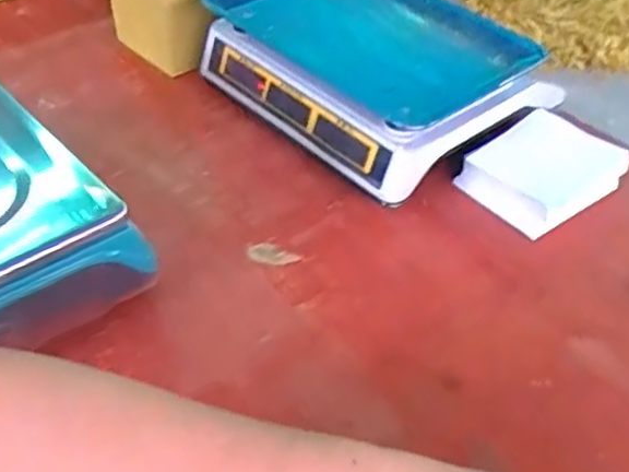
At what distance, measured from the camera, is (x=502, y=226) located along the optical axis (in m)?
0.71

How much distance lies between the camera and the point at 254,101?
789 millimetres

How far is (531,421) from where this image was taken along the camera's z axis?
0.56m

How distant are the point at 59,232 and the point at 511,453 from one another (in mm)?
379

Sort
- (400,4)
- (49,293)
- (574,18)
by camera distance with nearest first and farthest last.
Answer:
(49,293) < (400,4) < (574,18)

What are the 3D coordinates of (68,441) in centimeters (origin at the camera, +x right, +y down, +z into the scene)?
(-10.9, 9.1, 31.2)

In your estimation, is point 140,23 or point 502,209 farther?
point 140,23

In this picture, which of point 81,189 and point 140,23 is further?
point 140,23

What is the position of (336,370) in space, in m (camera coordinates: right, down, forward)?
(0.017, 0.105, 0.546)

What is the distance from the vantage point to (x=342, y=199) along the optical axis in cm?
73.7

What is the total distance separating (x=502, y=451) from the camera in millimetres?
538

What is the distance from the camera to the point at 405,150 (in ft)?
2.23

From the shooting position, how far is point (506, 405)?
0.56m

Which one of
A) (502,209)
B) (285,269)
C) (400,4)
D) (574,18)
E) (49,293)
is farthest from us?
(574,18)

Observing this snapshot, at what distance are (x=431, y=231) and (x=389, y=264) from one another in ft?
0.24

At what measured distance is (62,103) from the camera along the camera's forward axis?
0.80 m

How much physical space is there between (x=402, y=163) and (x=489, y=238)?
0.384 feet

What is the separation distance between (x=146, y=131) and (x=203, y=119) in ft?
0.22

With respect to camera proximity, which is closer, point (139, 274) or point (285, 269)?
point (139, 274)

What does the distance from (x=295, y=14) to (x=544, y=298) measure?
424 millimetres

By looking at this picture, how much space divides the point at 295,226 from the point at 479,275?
18.4 centimetres

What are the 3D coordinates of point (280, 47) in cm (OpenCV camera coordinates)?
(-3.8, -20.9, 78.2)

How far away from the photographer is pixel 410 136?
2.205 ft
